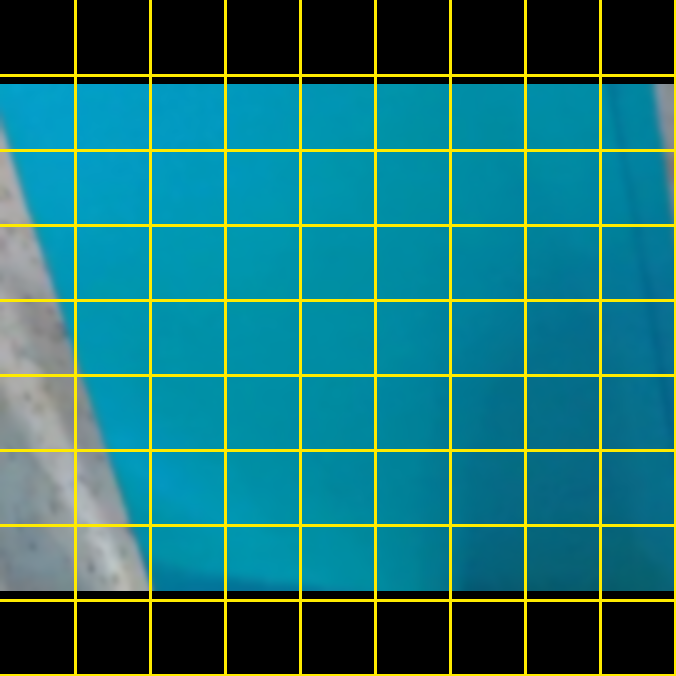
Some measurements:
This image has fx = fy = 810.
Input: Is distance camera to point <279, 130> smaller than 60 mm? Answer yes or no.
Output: no
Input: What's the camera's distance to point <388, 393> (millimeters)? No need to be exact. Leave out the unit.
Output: 93
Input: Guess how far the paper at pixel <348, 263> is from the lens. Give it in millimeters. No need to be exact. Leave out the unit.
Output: 93
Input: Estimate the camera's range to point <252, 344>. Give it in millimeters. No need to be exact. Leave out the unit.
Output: 110
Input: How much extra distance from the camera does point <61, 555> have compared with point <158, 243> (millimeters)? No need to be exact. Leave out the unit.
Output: 53
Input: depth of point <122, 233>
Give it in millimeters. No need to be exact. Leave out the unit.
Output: 127
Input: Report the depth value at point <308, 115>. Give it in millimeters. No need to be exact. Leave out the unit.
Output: 93
